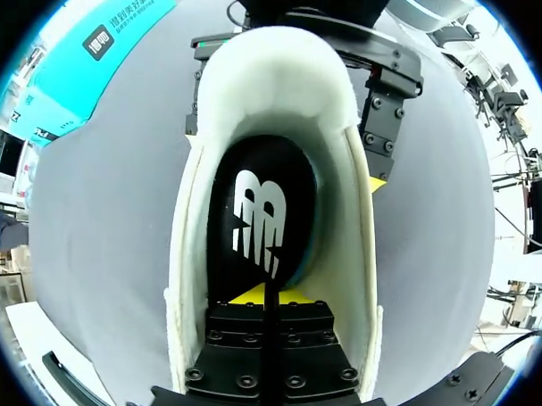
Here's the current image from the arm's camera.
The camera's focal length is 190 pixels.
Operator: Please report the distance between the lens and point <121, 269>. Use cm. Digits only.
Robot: 13.7
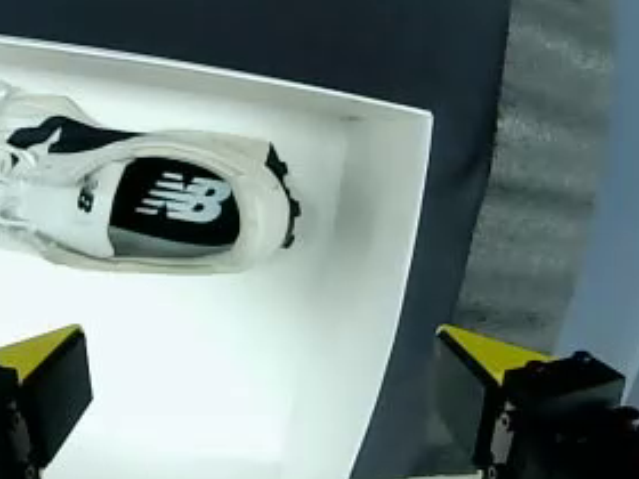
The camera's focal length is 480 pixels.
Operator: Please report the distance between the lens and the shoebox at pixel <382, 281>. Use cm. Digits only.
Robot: 24.9
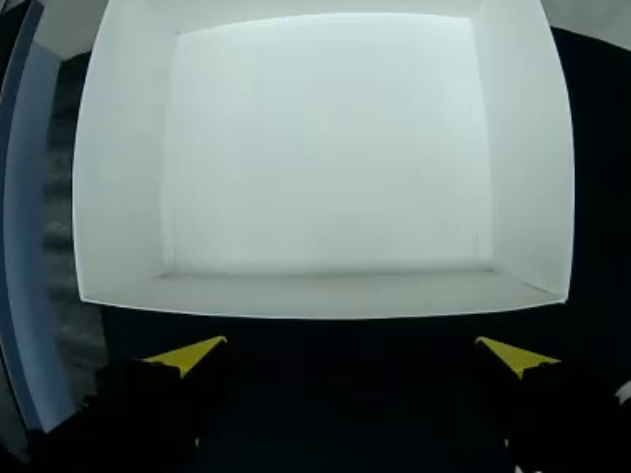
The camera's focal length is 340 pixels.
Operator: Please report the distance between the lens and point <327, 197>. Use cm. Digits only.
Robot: 34.6
